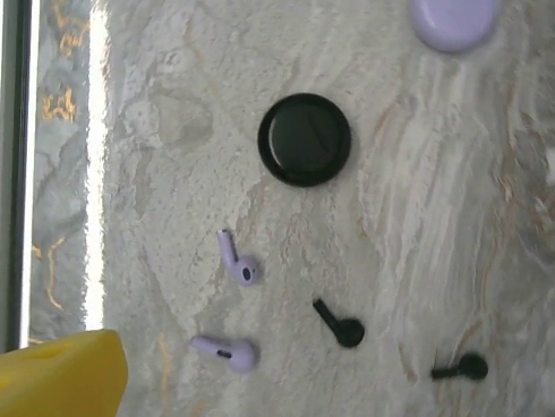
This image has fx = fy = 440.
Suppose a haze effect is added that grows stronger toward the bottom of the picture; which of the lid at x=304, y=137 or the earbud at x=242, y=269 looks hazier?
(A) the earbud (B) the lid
(A)
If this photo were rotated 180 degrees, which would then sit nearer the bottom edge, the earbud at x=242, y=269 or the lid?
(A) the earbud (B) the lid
(B)
